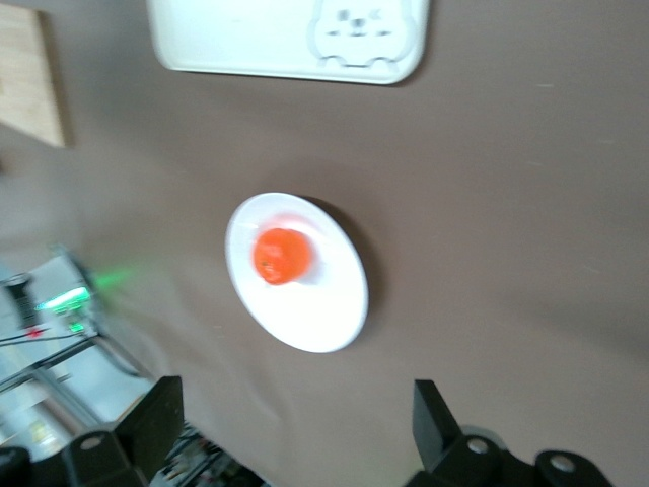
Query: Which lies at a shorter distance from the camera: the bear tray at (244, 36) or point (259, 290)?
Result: the bear tray at (244, 36)
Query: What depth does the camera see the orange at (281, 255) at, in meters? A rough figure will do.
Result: approximately 0.48 m
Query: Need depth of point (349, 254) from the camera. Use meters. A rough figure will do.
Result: approximately 0.46 m
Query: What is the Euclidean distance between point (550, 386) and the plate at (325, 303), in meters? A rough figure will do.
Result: approximately 0.27 m
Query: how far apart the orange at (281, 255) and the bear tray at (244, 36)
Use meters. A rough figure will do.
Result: approximately 0.26 m
